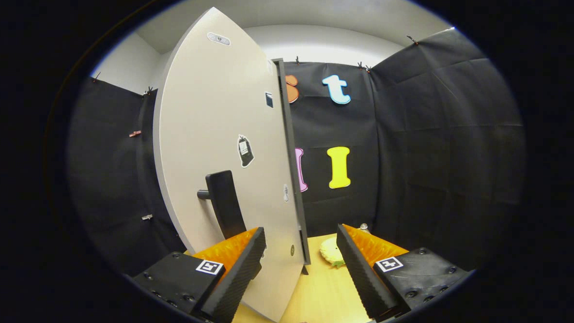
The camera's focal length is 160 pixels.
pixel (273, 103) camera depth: 37 cm
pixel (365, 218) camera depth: 107 cm
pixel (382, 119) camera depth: 97 cm
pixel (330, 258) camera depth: 53 cm
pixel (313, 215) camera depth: 103 cm
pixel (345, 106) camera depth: 99 cm
